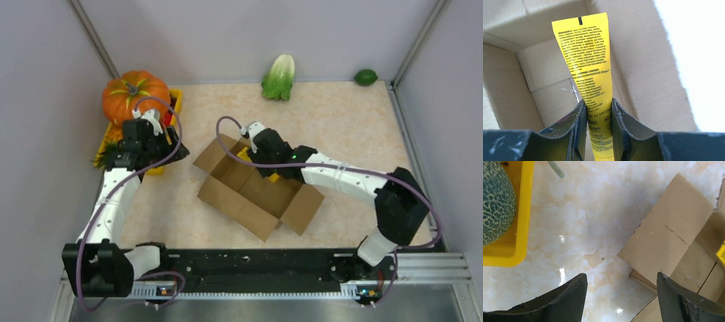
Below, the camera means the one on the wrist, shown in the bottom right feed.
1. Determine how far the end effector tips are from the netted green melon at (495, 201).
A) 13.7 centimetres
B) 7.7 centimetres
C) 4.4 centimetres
A) 13.7 centimetres
